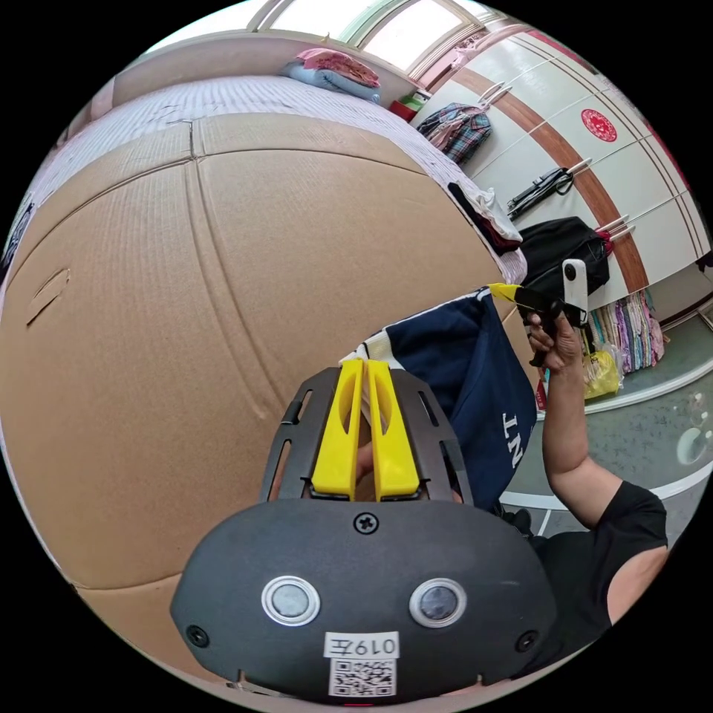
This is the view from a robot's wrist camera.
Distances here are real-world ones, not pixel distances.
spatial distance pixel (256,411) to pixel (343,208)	0.35m
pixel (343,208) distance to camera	0.32m
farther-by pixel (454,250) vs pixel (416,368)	0.22m
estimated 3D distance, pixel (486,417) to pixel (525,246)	2.03m
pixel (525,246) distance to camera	1.37m
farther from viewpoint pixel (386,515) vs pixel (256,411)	pixel (256,411)
